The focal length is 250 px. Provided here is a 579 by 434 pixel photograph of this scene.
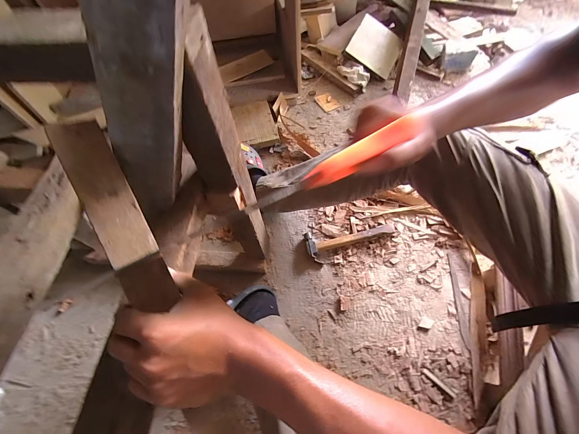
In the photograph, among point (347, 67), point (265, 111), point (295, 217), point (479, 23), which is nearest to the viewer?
point (295, 217)

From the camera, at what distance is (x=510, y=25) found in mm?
1238

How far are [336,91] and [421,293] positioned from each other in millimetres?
794

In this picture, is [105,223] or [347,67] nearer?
[105,223]

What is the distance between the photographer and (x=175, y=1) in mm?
152

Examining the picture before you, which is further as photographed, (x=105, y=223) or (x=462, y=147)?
(x=462, y=147)

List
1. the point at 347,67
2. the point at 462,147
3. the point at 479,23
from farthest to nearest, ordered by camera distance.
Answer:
1. the point at 479,23
2. the point at 347,67
3. the point at 462,147

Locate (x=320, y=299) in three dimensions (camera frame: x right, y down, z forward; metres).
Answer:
(0.078, 0.210, 0.640)

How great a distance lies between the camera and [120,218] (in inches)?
8.93

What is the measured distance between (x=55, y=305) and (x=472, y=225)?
3.151 feet

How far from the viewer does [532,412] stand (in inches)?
11.16

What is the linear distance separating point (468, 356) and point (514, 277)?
0.957 ft

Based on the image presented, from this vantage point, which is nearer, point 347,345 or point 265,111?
point 347,345

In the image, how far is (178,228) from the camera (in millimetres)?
340

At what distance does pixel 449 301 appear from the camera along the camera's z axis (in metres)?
0.62

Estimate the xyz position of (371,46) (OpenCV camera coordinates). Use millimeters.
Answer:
(328, -682, 1010)

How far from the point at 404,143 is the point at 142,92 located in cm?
23.0

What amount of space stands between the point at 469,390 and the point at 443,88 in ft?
3.35

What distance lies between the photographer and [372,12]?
3.666 ft

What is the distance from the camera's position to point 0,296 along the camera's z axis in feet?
1.00

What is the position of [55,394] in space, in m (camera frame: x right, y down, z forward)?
(-0.521, 0.396, 0.563)

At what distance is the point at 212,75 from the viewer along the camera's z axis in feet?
0.83

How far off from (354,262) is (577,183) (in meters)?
0.81
